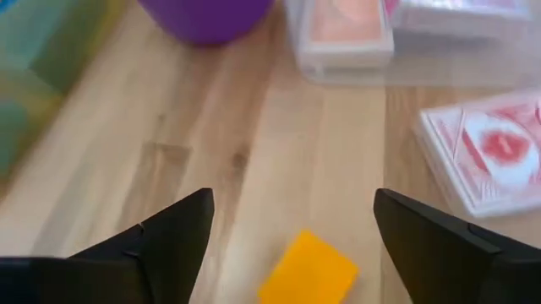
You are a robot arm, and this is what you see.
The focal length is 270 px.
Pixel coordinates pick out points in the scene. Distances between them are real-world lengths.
The Euclidean distance from the spot at (x=308, y=29) to the spot at (x=119, y=84) measures 16.8 cm.
The depth at the spot at (x=119, y=84) is 23.9 cm.
The depth at the orange brick @ (x=308, y=270) is 12.5 cm.
